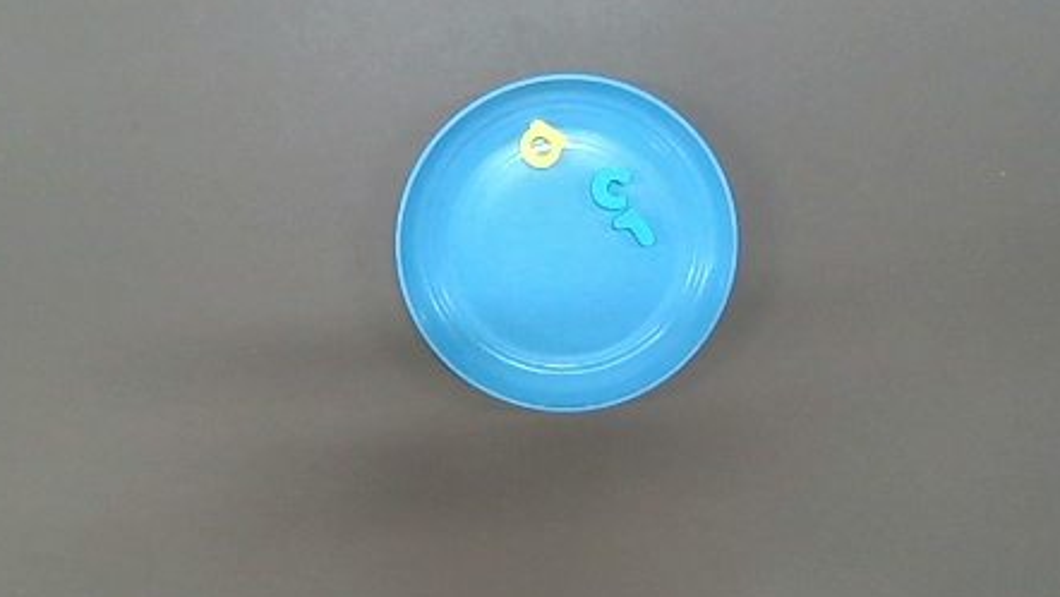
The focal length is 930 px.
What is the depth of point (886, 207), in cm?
55.2
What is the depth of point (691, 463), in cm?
58.6
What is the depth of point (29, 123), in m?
0.561
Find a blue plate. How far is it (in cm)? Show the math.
Location: (567, 212)
Opposite edges: (447, 363), (688, 122)
Apparent size = √((688 - 447)² + (363 - 122)²) = 341 px
Physical size ≈ 19.7 cm
Depth = focal length · physical size / apparent size = 930 · 19.7 / 341 = 53.7 cm
